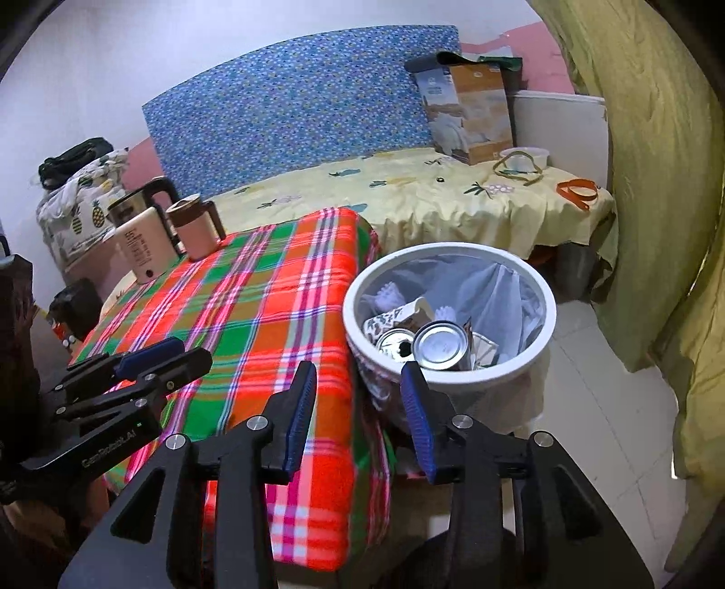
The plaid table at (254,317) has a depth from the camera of 13.2 inches.
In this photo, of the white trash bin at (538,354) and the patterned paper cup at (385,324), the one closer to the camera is the white trash bin.
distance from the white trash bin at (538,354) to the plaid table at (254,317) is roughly 12.5 inches
